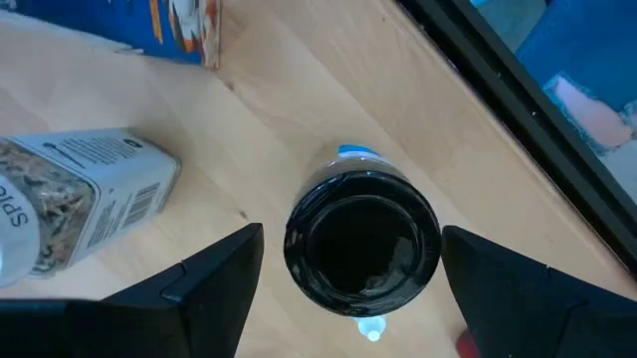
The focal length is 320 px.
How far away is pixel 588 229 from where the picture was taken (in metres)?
0.195

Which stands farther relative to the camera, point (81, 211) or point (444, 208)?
point (444, 208)

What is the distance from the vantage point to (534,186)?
190 millimetres

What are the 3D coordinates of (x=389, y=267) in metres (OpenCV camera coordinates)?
(0.019, 0.024, 0.092)

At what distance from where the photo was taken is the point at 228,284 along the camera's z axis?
3.05 inches

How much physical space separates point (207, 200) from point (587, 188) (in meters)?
0.226

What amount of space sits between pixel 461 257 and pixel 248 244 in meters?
0.060

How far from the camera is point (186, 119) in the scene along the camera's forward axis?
0.613ft

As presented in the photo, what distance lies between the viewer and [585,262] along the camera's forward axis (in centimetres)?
19.9

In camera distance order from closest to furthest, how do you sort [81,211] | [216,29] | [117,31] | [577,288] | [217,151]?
[577,288]
[117,31]
[81,211]
[216,29]
[217,151]

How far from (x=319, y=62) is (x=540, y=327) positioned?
0.511 feet

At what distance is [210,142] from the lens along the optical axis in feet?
0.621

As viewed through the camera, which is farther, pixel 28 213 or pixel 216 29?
pixel 216 29

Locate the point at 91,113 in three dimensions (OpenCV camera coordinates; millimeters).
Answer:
(-136, -40, 188)

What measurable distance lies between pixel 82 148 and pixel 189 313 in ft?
0.378

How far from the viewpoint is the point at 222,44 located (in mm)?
178

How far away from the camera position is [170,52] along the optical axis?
129mm
